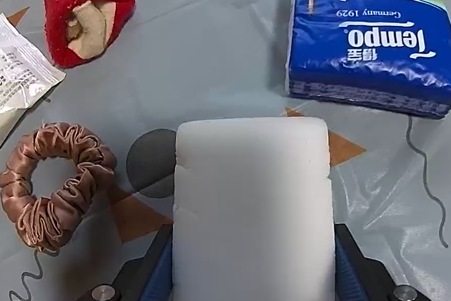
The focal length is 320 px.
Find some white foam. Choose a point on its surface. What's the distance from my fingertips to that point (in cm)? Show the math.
Where the fingertips would meet: pixel (253, 234), depth ≈ 12.9 cm
White foam: pixel (253, 251), depth ≈ 10.1 cm
Forward = object depth − fingertip depth = 10.1 − 12.9 = -2.8 cm
Right of the fingertips ≈ 0.0 cm
Down from the fingertips ≈ -0.2 cm
Straight-line distance = √(forward² + right² + down²) = √((-2.8)² + 0.0² + (-0.2)²) = 2.8 cm
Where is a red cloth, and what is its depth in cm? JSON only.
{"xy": [83, 3], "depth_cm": 12.6}
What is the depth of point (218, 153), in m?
0.112
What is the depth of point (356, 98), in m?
0.125
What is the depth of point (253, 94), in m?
0.138
